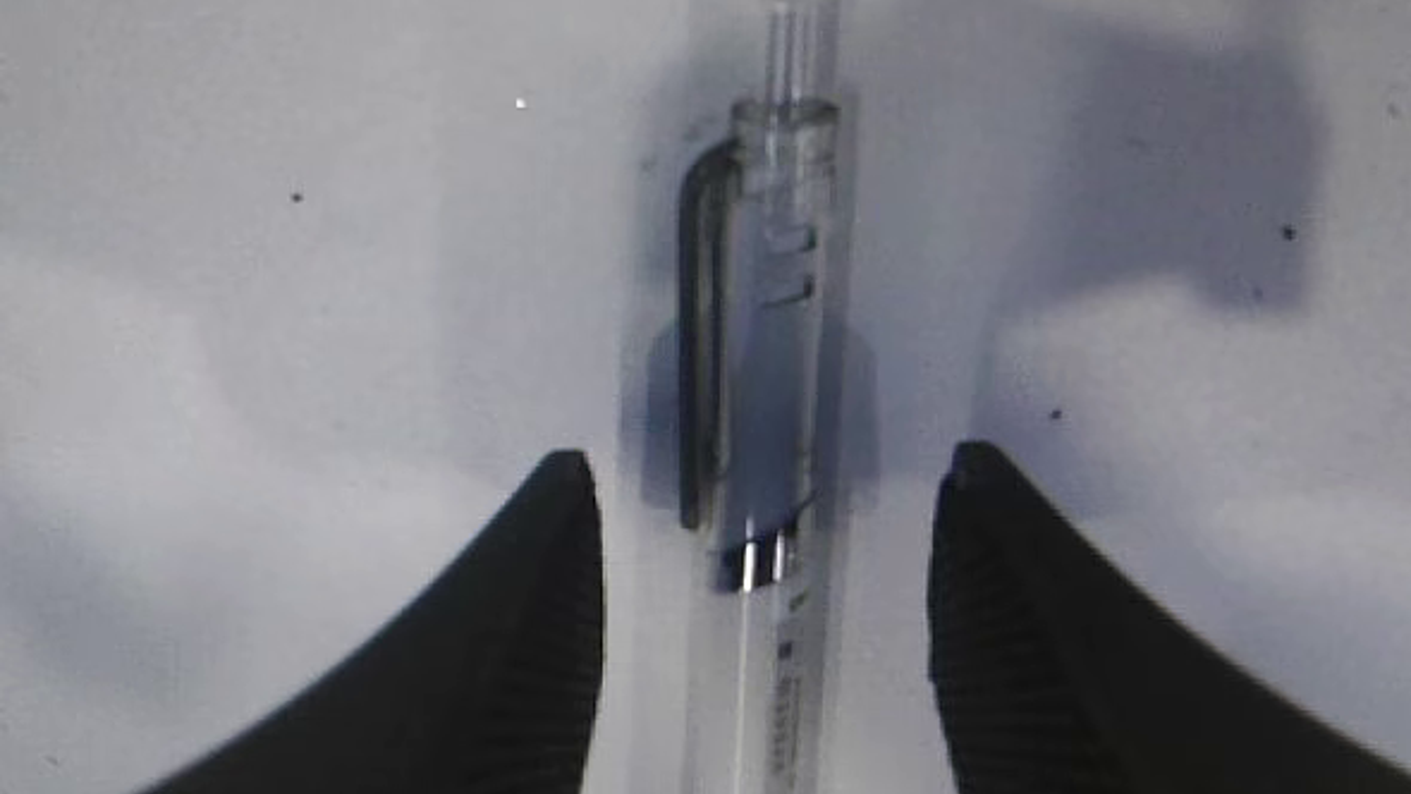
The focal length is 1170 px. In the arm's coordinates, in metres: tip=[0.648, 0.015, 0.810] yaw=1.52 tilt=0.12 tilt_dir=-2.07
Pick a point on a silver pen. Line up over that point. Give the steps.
Silver pen: pixel (756, 197)
Spot straight below the gripper: (760, 467)
Offset right in the picture ≈ -0.001 m
Offset up in the picture ≈ 0.027 m
Picture right, in the arm's axes = (cos(yaw), sin(yaw)) = (cos(1.52), sin(1.52)) = (0.051, 0.999)
Picture up, in the arm's axes = (-sin(yaw), cos(yaw)) = (-0.999, 0.051)
Move = offset right × picture right + offset up × picture up = -0.001 × (0.051, 0.999) + 0.027 × (-0.999, 0.051) = (-0.027, 0.000) m
New position = tip + move = (0.648, 0.015) + (-0.027, 0.000) = (0.621, 0.015) m
Length of the move = √((-0.027)² + 0.000²) = 0.027 m
Lined up before the move (within 0.02 m)? 0.027 ≥ 0.02, so no
